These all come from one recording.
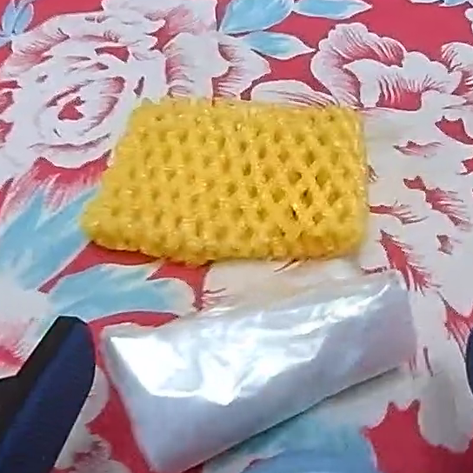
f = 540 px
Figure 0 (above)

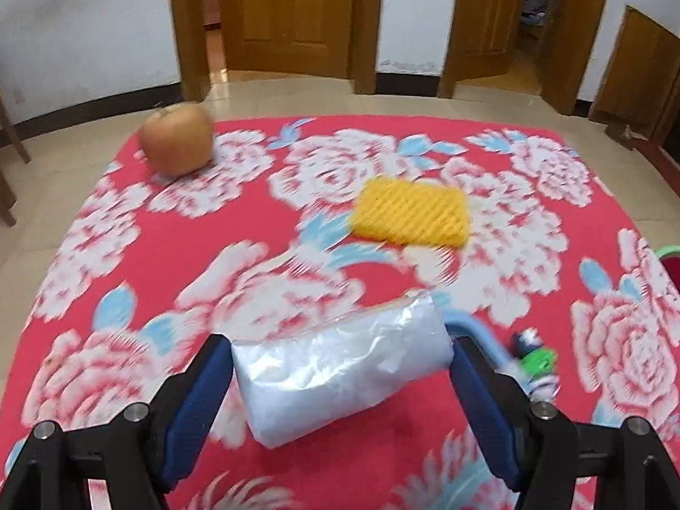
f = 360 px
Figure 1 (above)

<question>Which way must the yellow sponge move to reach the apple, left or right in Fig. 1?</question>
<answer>left</answer>
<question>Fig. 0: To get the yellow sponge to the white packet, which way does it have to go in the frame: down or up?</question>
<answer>down</answer>
